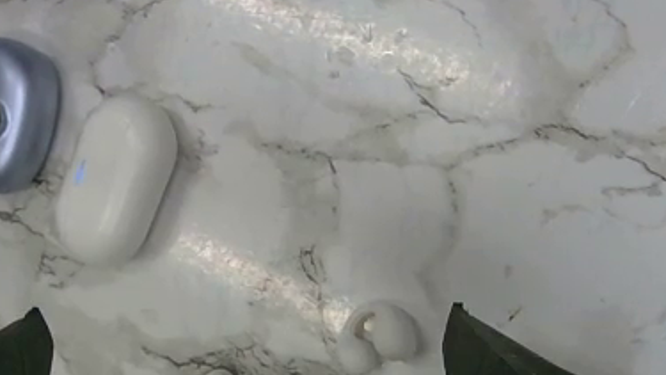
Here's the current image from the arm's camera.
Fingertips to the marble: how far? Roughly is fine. Approximately 132 mm.
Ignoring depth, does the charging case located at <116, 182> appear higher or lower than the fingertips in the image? Higher.
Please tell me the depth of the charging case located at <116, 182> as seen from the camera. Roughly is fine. Approximately 257 mm.
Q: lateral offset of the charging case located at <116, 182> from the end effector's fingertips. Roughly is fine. 51 mm to the left.
